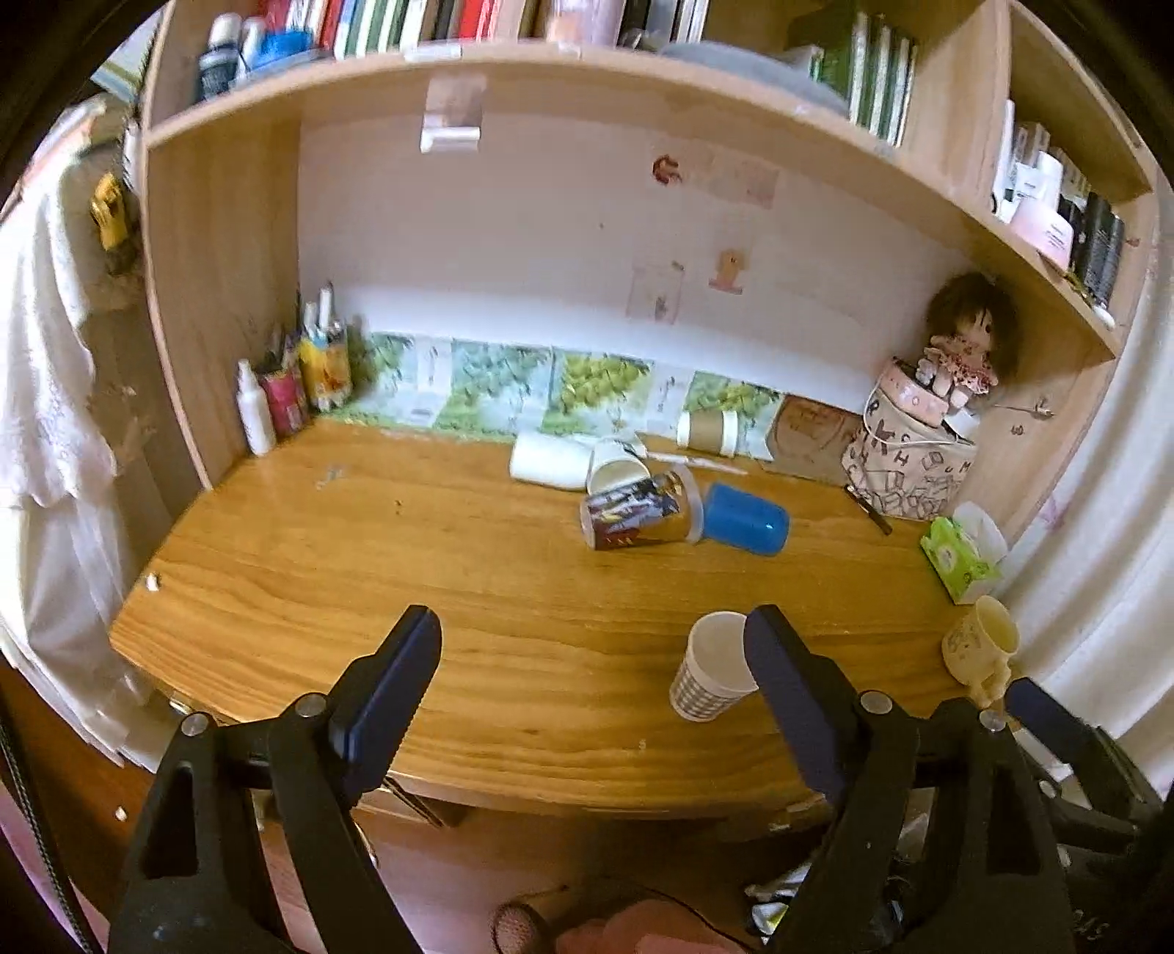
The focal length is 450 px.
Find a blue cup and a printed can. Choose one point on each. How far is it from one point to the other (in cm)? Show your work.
Blue cup: at (745, 518), depth: about 48.7 cm
Printed can: at (639, 509), depth: about 45.2 cm
Offset across the image: about 12.7 cm
Depth offset = 48.7 - 45.2 = 3.5 cm
Distance = sqrt(offset across the image^2 + depth offset^2) = sqrt(12.7^2 + 3.5^2) = 13.2 cm
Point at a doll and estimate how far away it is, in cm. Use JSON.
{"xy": [961, 357], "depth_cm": 48.9}
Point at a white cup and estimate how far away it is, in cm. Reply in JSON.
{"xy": [552, 459], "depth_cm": 52.1}
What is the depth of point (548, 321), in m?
0.608
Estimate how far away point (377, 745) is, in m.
0.074
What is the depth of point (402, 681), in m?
0.089
